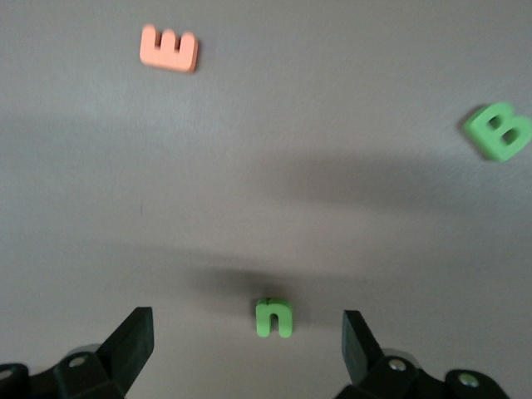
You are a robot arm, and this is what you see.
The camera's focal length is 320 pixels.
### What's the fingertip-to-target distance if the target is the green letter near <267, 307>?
Roughly 5.1 cm

